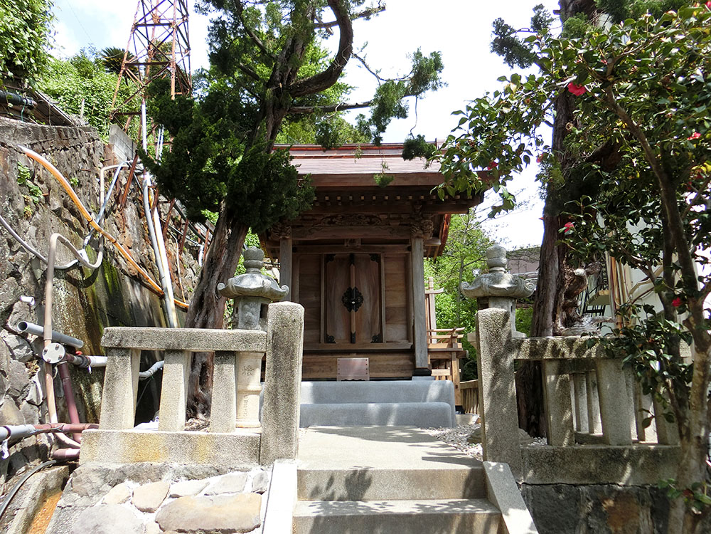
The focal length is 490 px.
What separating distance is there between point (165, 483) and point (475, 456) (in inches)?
95.8

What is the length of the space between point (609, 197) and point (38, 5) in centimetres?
902

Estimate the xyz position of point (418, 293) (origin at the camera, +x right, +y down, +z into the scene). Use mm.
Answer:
(1070, 453, 8367)

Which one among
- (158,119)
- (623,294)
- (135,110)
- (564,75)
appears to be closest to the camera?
(564,75)

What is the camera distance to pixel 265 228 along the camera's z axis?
6.21 metres

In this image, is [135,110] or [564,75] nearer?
[564,75]

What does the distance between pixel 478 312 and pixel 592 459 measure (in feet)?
4.34

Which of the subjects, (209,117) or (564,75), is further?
(209,117)

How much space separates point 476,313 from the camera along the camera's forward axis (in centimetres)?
394

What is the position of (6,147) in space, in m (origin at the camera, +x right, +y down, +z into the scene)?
(-3.74, -1.28, 5.28)

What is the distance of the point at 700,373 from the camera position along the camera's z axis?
9.73ft

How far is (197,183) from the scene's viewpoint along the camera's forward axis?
5.45 metres

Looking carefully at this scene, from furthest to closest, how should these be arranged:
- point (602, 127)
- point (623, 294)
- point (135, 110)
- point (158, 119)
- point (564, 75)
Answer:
point (135, 110) → point (623, 294) → point (158, 119) → point (602, 127) → point (564, 75)

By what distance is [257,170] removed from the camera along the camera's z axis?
5.60 meters

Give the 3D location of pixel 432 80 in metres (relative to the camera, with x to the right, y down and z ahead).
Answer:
(1.02, -2.45, 6.50)

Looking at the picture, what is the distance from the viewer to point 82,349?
5.63m

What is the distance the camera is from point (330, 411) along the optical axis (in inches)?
264

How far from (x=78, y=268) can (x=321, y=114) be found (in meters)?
3.82

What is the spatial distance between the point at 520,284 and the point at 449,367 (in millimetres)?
9441

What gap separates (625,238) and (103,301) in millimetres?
6387

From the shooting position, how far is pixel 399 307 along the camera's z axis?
30.0ft

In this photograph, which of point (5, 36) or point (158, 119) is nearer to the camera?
point (158, 119)

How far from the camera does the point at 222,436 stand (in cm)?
359
